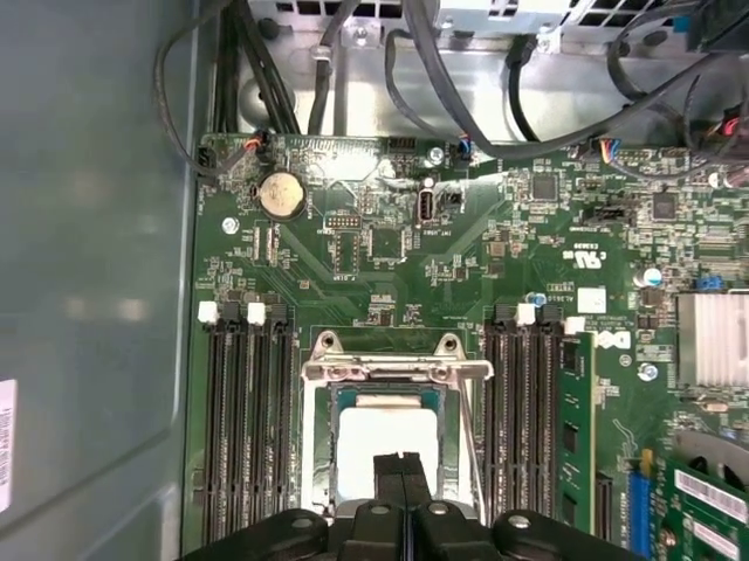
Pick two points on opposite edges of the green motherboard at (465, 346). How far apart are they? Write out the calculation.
Physical size ≈ 22.4 cm
Opposite edges: (191, 342), (678, 350)
Apparent size = √((678 - 191)² + (350 - 342)²) = 487 px
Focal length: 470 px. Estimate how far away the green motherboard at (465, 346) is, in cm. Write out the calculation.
Distance from the camera = focal length × physical size / apparent size = 470 × 22.4 / 487 = 21.6 cm
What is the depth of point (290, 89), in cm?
23.5
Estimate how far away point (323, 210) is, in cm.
21.5
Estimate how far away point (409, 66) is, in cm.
23.4
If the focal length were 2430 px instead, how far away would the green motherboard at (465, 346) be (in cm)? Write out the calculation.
Distance from the camera = focal length × physical size / apparent size = 2430 × 22.4 / 487 = 111.8 cm
